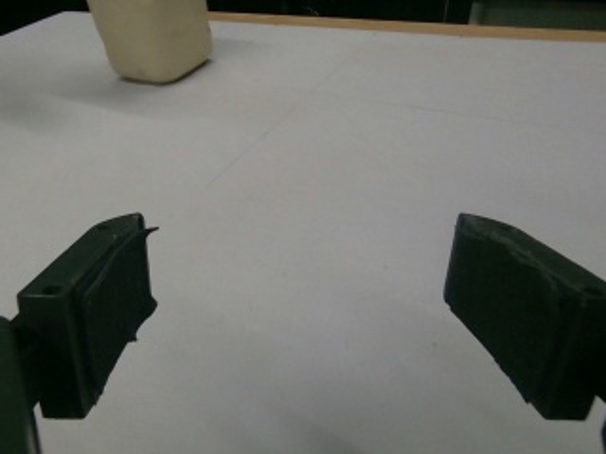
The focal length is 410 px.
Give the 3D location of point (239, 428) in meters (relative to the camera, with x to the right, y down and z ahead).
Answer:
(-0.022, 0.068, 0.137)

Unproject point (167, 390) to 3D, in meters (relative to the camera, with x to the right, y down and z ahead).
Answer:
(-0.050, 0.061, 0.148)

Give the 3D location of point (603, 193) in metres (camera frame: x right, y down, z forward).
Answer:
(0.146, -0.016, 0.215)

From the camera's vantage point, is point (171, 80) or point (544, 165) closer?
point (544, 165)

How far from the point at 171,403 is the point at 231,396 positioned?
0.87 inches

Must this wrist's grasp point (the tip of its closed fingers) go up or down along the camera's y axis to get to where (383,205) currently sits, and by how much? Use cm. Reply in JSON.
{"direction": "up", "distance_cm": 2.0}

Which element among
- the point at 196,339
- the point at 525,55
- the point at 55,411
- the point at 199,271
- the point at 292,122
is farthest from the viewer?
the point at 525,55

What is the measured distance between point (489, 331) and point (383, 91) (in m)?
0.257

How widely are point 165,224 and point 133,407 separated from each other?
10.1 cm

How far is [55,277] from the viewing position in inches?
2.63

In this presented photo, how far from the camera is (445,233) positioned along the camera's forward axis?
7.92 inches

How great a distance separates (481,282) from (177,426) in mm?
109

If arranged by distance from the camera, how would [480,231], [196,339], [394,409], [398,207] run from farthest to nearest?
1. [398,207]
2. [196,339]
3. [394,409]
4. [480,231]

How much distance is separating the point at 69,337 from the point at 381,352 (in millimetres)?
118

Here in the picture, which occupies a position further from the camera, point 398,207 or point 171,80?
point 171,80

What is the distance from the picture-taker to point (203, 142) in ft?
0.918

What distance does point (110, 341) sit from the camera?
0.077 metres

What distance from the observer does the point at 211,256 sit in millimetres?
198

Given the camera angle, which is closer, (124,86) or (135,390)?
(135,390)

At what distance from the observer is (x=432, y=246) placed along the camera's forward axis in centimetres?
19.5

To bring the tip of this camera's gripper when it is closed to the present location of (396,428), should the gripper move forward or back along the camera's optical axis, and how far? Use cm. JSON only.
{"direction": "forward", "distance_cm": 2.3}

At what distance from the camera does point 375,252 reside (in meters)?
0.195

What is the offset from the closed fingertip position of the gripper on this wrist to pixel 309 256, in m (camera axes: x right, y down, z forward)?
(0.005, 0.005, 0.082)

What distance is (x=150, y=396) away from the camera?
14.6 centimetres

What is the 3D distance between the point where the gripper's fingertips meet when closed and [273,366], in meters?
0.061

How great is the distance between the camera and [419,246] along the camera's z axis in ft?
0.642

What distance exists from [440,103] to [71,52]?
414mm
